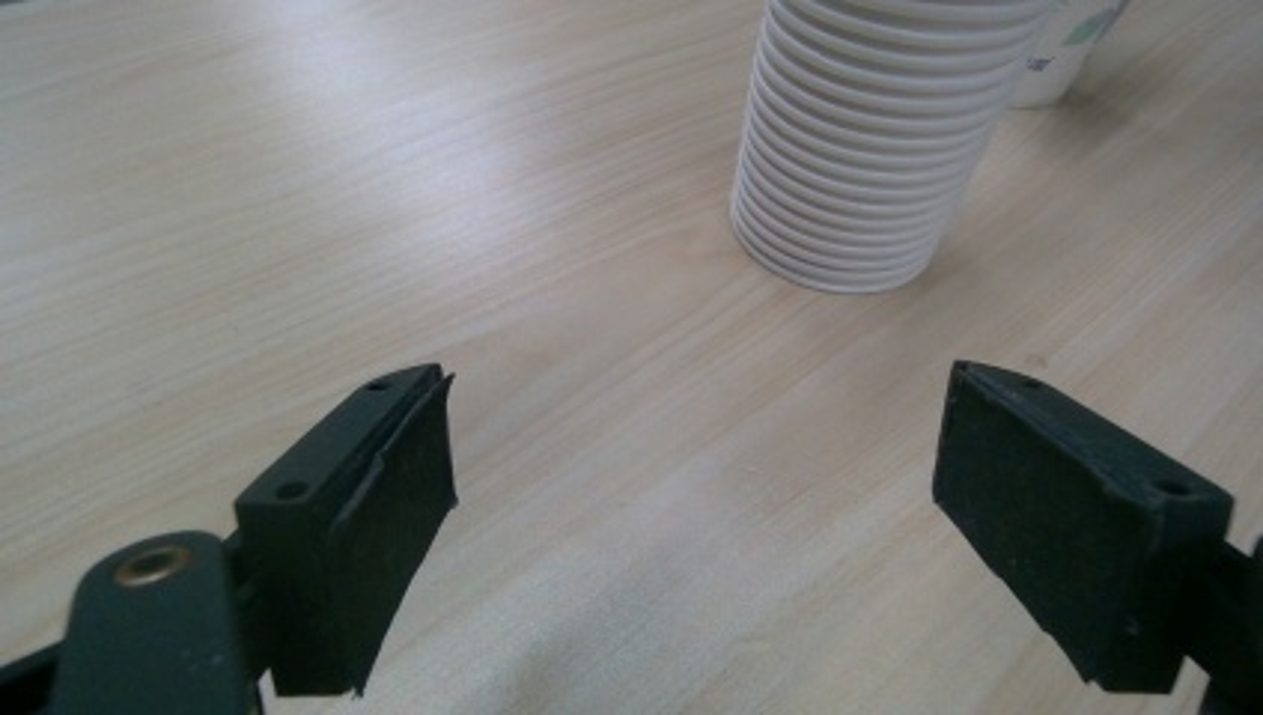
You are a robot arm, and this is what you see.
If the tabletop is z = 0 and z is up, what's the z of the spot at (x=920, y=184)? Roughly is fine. 4 cm
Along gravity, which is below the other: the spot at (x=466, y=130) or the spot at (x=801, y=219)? the spot at (x=466, y=130)
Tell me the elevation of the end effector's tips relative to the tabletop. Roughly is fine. 6 cm
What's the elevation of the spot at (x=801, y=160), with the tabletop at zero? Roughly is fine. 4 cm
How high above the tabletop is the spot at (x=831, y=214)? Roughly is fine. 3 cm
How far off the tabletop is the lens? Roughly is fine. 15 cm
